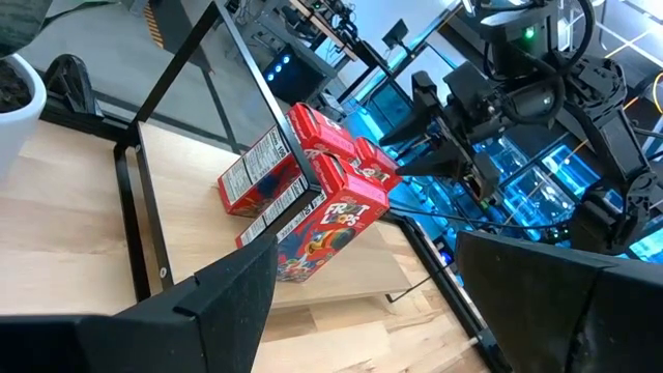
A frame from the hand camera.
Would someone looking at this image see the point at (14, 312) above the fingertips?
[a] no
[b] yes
[a] no
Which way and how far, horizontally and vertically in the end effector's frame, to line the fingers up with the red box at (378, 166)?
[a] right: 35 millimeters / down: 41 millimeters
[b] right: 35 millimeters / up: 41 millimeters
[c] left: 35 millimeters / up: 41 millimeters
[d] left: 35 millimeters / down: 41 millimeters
[a] right: 35 millimeters / down: 41 millimeters
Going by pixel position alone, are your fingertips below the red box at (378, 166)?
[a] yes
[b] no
[a] yes
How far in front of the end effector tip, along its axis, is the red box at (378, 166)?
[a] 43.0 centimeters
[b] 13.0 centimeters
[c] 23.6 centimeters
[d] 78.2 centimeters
[c] 23.6 centimeters
